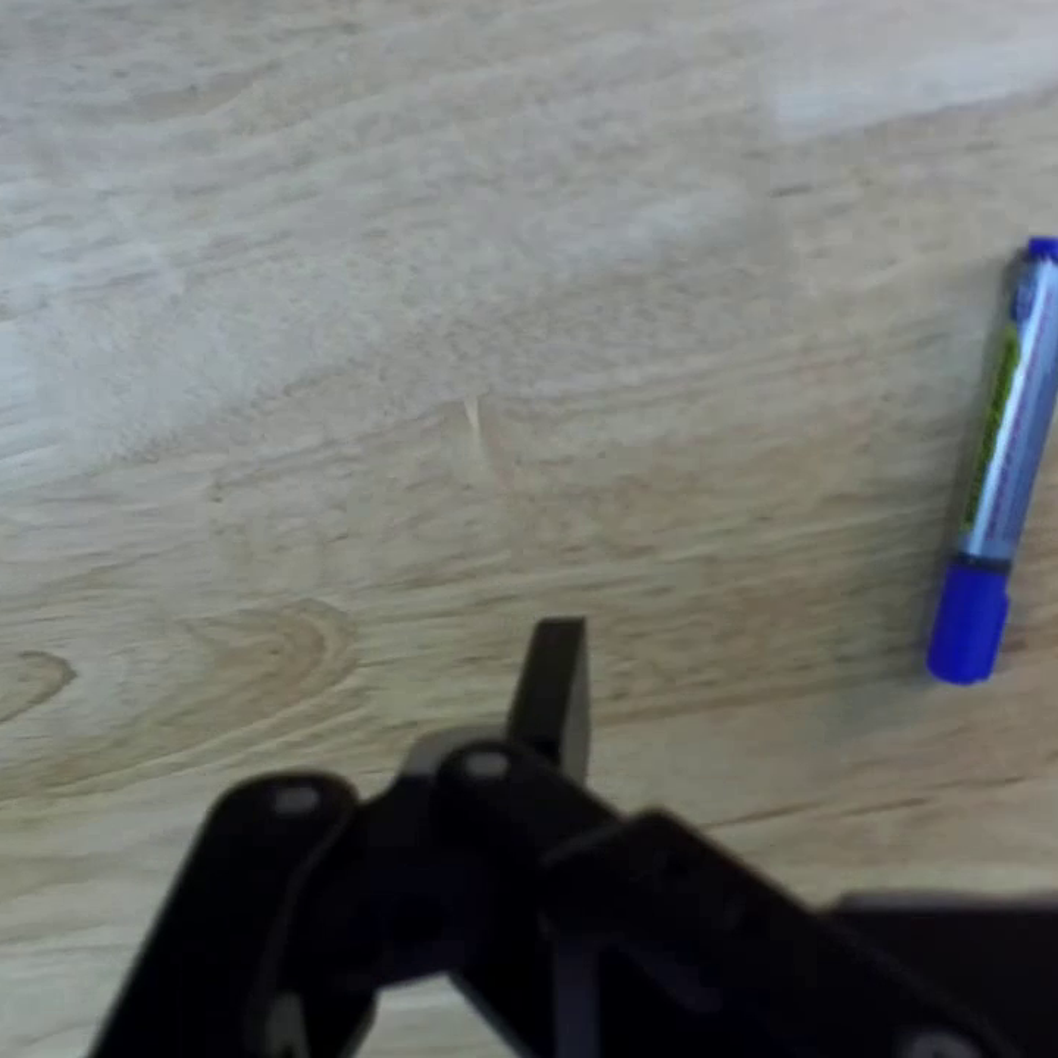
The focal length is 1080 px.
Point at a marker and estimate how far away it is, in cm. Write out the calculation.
Position in the image: (1051, 281)
Endpoints: (950, 682), (1055, 239)
Apparent size = √((1055 − 950)² + (682 − 239)²) = 455 px
Physical size ≈ 12.6 cm
Distance = focal length × physical size ÷ apparent size = 1080 × 12.6 ÷ 455 = 29.9 cm
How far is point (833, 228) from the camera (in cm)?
30.3
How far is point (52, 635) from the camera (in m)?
0.345
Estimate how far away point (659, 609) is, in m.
0.330
